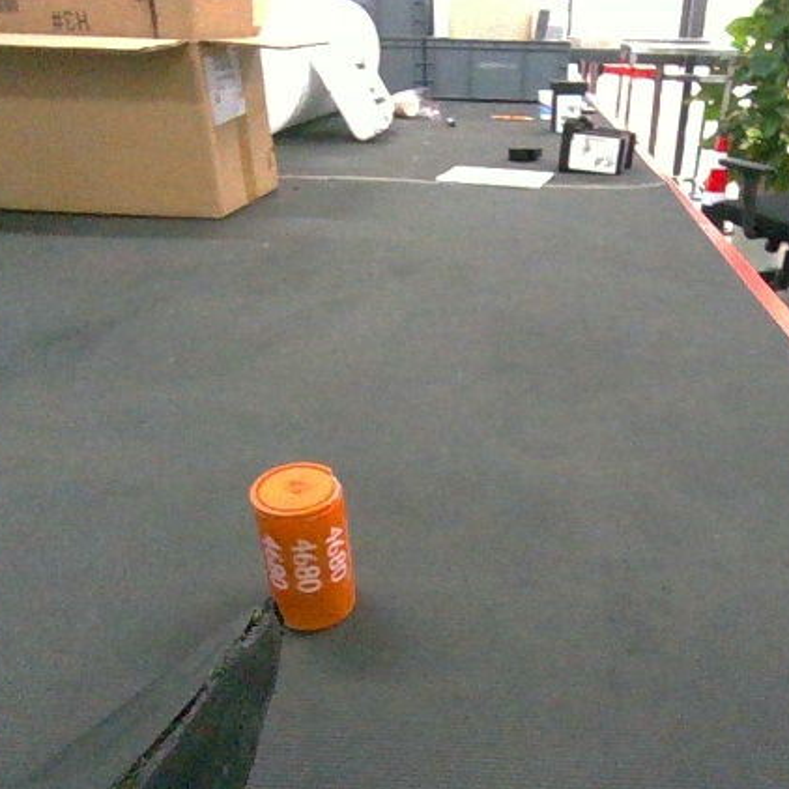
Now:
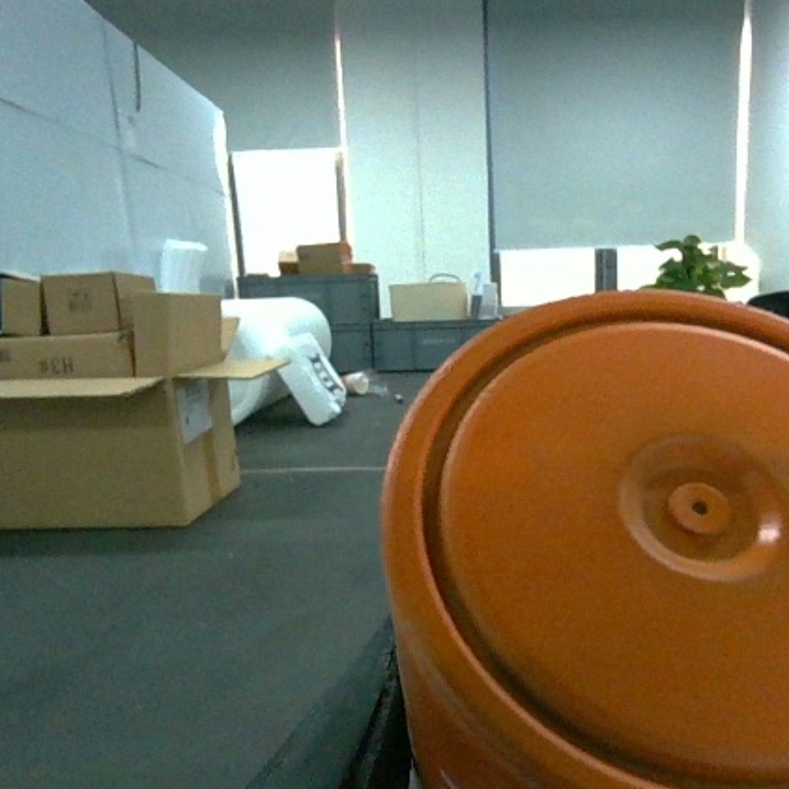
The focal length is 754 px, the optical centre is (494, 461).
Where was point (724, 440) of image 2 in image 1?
out of view
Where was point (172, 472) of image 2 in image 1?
[204, 155]
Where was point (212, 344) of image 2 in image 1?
[243, 17]
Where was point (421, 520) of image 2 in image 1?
moved
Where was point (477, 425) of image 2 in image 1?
moved
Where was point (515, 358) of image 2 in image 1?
moved
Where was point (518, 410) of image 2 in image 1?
moved
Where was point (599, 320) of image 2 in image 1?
moved
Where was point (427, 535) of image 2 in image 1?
moved
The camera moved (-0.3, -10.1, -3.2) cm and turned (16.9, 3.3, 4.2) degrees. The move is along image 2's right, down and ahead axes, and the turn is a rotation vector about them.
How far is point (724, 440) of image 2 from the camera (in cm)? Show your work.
Match in image 1: out of view, so can't triangulate
Depth ≈ 6.5 cm
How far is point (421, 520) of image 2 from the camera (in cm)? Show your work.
Match in image 1: it moved, so can't triangulate
Depth ≈ 6.4 cm
